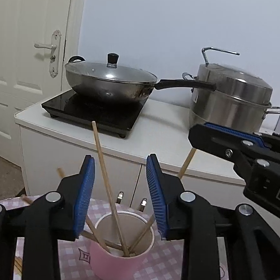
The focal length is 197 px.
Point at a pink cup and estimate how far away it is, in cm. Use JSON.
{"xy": [119, 263], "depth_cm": 18.9}
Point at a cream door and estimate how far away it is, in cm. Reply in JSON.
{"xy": [30, 26], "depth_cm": 96.7}
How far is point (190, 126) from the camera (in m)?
0.641
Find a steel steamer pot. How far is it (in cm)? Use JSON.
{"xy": [230, 99], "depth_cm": 50.2}
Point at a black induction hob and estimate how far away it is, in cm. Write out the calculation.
Pixel: (94, 112)
Edge pixels: (41, 105), (136, 120)
Apparent span = √((136 − 41)² + (120 − 105)²) = 96 px
Real span ≈ 28.3 cm
Distance from the camera = focal length × real span / apparent span = 197 × 28.3 / 96 = 58.1 cm
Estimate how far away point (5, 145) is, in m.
1.347
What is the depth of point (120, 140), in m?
0.532
